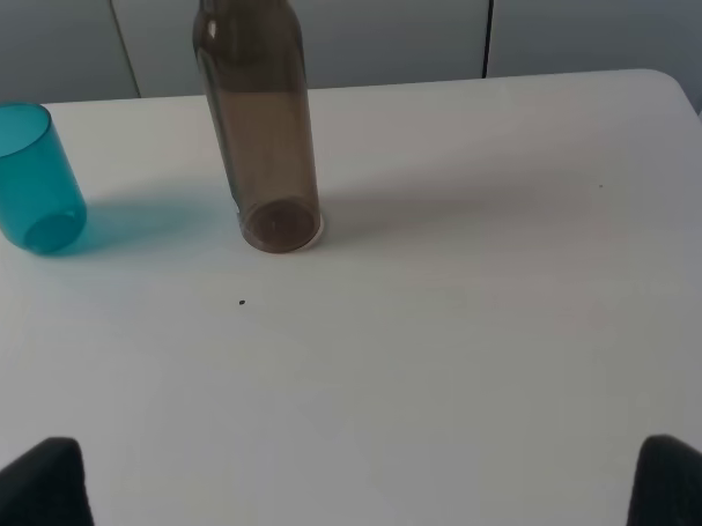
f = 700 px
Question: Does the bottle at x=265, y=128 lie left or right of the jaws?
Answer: Looks like left.

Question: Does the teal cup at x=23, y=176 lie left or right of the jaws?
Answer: Looks like left.

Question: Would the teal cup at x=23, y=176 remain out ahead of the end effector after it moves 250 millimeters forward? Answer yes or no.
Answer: yes

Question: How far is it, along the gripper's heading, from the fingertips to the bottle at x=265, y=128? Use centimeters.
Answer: About 35.5 centimeters, forward only.

